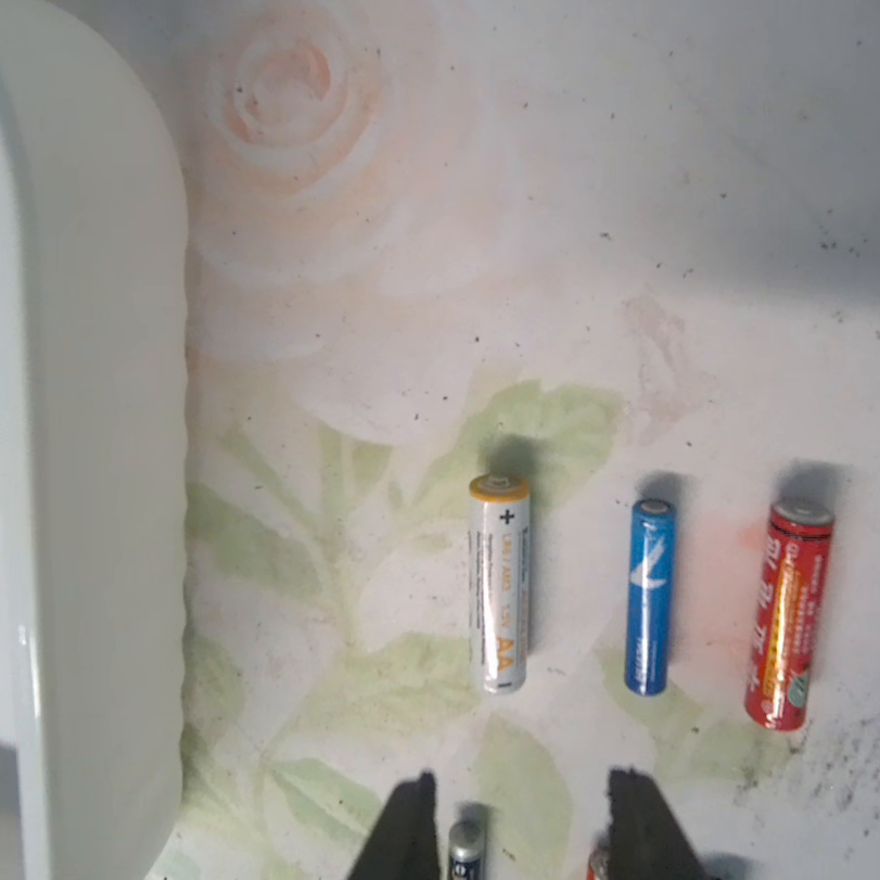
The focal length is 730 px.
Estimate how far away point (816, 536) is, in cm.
15.4
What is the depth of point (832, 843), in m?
0.184
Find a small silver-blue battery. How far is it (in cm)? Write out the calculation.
Location: (650, 576)
Edge pixels: (645, 695), (654, 500)
Size in pixels = √((654 − 645)² + (695 − 500)²) = 195 px
True size ≈ 4.5 cm
Depth = focal length × true size ÷ size in pixels = 730 × 4.5 ÷ 195 = 16.8 cm
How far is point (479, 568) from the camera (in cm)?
17.0
